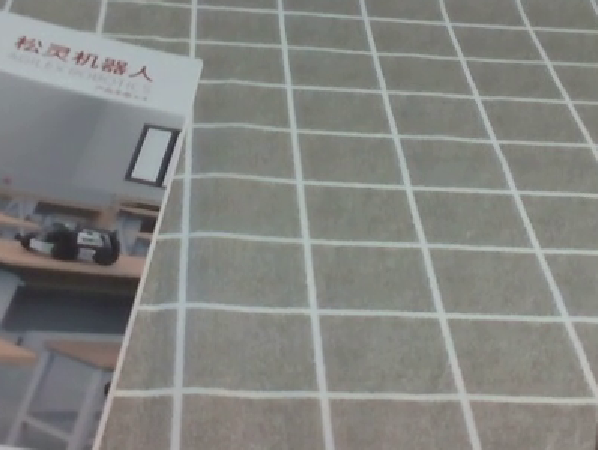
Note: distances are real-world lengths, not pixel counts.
Pixel <367, 116> and pixel <350, 324> sit about 0.144 m from each other.
From the lens, pixel <164, 197> is about 0.377 m away.
Pixel <310, 289> lies at roughly 0.347 m from the camera.
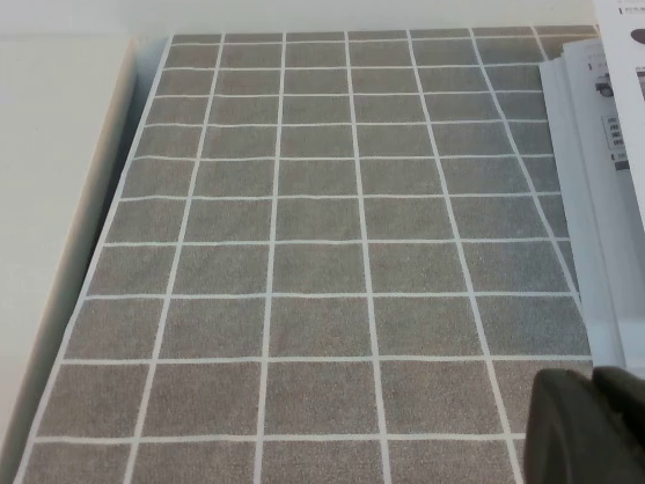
Pixel <423, 275> and pixel <37, 259> sit about 0.212 m from each other.
From the lens, pixel <635, 317> is about 0.347 m away.
Pixel <570, 225> lies at roughly 0.401 m from the camera.
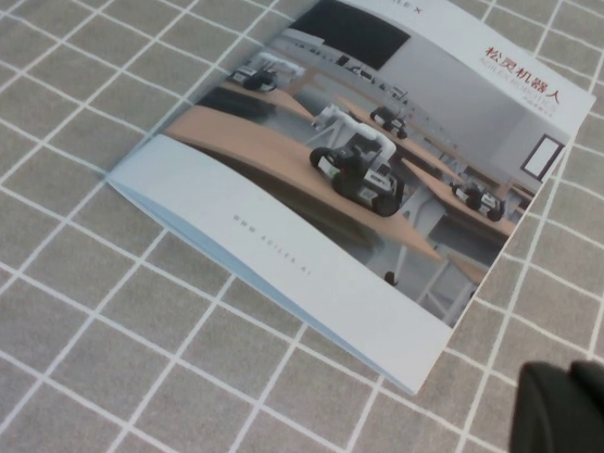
Pixel <151, 261> and pixel <505, 242> sit about 0.213 m from each other.
From the lens, pixel <153, 42> is about 0.465 m away.
Pixel <264, 290> lies at roughly 0.360 m from the camera.
